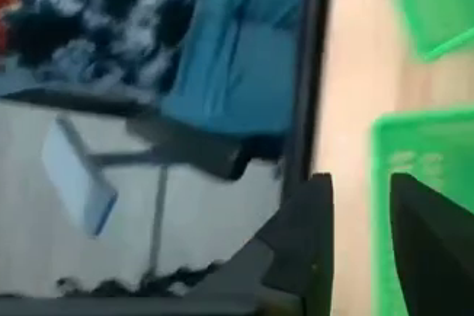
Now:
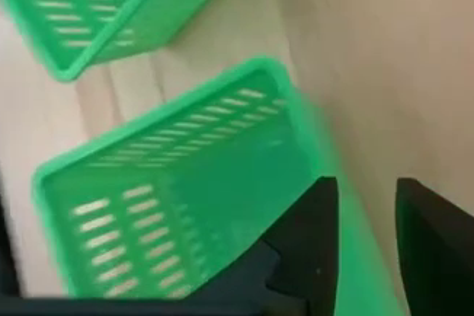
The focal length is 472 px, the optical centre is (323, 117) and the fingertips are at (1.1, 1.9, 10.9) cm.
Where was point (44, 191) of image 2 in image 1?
[380, 134]
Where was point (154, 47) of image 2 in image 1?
out of view
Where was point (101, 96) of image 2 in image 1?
[417, 78]
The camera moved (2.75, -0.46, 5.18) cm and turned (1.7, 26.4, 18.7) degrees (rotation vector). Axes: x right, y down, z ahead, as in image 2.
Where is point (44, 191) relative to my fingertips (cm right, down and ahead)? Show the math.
In image 1: (380, 134)
Lens distortion: small
Without the rotation = (380, 134) rotated by (-1.7, -26.4, -18.7) degrees = (165, 166)
Disparity in x = 165 − 44 = 121 px
Pixels from centre = 165 − 323 = -158 px
Depth = (focal length × move right − pixels from centre × move ahead) / disparity = (472 × 2.75 − (-158) × 5.18) / 121 = (1298 − (-818.44)) / 121 = 2116.44 / 121 = 17.5 cm
Right of the camera ≈ -10.5 cm
Down from the camera ≈ 2.8 cm
From the fingertips = (right, down, depth) − fingertips = (-10.5, 2.8, 17.5) − (1.1, 1.9, 10.9) = (-11.6, 0.9, 6.6) cm
Between the fingers? no
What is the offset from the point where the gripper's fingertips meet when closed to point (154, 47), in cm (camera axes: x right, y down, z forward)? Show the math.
In image 1: out of view, so can't triangulate
Depth by eye ≈ 22.0 cm
Right of the camera = (x − centre x) × depth / focal length = (154 − 323) × 22.0 / 472 = -7.9 cm
Down from the camera = (y − centre y) × depth / focal length = (47 − 117) × 22.0 / 472 = -3.3 cm
From the fingertips = (right, down, depth) − fingertips = (-7.9, -3.3, 22.0) − (1.1, 1.9, 10.9) = (-9.0, -5.2, 11.1) cm
Between the fingers? no
